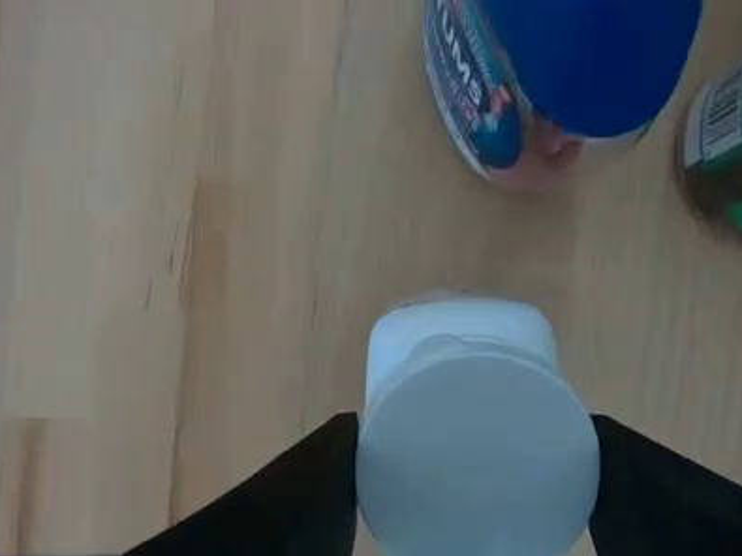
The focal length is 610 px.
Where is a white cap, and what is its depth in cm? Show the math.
Position in the image: (478, 434)
Edges: (359, 444), (598, 444)
Apparent span = 598 - 359 = 239 px
Actual span ~ 3.7 cm
Depth = focal length * actual span / apparent span = 610 * 3.7 / 239 = 9.4 cm
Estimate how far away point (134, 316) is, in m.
0.328
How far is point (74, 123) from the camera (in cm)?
32.5
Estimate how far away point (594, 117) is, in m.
0.118
